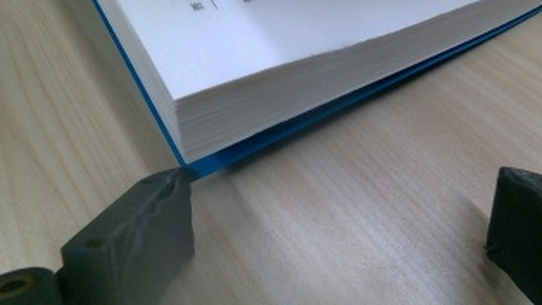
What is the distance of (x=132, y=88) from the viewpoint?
0.14m

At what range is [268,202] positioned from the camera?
0.11m

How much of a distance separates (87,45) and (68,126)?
0.04 metres

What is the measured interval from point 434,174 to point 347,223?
31 mm

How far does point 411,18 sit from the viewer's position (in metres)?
0.10

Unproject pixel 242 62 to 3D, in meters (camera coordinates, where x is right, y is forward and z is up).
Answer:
(-0.006, 0.084, 0.019)

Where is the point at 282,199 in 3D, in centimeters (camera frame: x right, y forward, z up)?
(0.4, 11.0, -1.4)

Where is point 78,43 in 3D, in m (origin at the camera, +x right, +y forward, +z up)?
(-0.073, 0.152, 0.041)

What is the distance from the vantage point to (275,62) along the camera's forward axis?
0.09 meters

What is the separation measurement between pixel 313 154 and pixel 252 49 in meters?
0.04

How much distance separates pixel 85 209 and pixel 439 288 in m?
0.10

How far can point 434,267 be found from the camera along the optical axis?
0.312 ft

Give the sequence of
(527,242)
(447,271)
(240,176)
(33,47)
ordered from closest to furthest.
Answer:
1. (527,242)
2. (447,271)
3. (240,176)
4. (33,47)

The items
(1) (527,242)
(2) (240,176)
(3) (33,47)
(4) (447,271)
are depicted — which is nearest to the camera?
(1) (527,242)

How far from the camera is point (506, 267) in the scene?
82 millimetres

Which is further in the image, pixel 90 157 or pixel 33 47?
pixel 33 47

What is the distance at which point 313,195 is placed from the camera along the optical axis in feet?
0.36

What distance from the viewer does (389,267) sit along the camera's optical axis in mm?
96

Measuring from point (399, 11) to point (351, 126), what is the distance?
3.7 cm

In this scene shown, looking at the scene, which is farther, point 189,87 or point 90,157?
point 90,157

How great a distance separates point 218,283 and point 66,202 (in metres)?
0.05

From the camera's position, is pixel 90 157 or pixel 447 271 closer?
pixel 447 271

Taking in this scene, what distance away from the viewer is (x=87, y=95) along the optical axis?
138 mm
